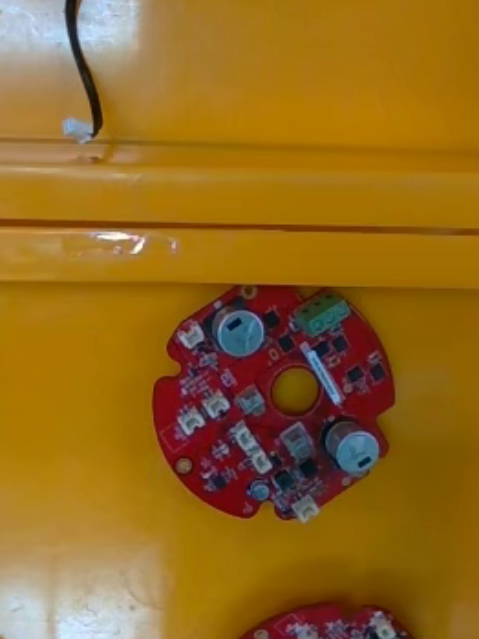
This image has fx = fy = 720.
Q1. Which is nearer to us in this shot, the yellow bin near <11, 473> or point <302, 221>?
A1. That's point <302, 221>.

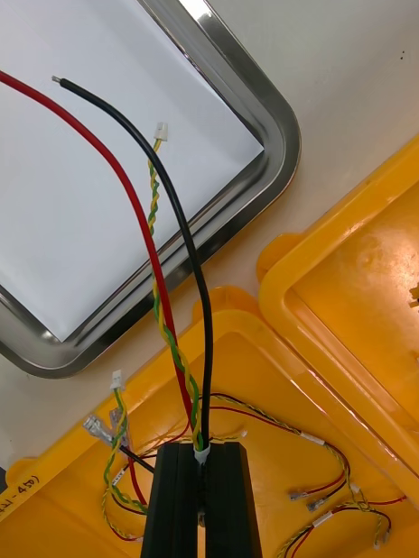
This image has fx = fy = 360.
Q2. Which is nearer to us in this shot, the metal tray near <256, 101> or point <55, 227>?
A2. That's the metal tray near <256, 101>.

